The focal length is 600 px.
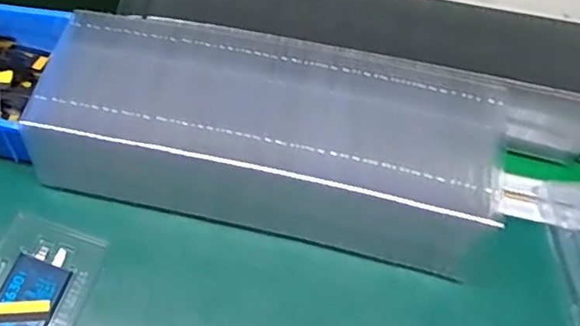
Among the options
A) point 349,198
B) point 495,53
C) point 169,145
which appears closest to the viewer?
point 169,145

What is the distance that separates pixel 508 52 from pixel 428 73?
0.260 feet

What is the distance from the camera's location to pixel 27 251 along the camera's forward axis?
44.8cm

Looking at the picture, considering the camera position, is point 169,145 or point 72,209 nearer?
point 169,145

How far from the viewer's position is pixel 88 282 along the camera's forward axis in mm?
445

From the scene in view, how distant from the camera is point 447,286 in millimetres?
504

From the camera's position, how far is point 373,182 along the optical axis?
436 mm

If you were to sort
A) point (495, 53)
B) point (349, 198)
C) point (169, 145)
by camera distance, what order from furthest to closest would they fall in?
point (495, 53) → point (349, 198) → point (169, 145)

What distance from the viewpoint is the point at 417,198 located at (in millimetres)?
438

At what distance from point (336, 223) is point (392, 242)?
4.4 cm

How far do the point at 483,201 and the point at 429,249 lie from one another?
6.3 centimetres

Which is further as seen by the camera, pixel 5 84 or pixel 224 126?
pixel 5 84

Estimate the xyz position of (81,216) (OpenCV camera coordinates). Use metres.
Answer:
(-0.170, 0.044, 0.476)

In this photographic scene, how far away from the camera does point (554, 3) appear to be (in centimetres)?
41.6

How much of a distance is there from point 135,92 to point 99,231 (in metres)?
0.12

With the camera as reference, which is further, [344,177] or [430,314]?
[430,314]

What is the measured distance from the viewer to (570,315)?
49.8cm

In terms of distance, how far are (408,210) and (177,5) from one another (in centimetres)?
25.3

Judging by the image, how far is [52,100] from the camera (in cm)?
43.0

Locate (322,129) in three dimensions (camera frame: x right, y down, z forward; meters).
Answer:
(0.022, -0.025, 0.450)

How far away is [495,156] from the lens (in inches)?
18.26

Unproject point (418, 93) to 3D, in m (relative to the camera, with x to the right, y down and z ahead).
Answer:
(0.095, -0.054, 0.482)

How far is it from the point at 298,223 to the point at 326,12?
0.19m
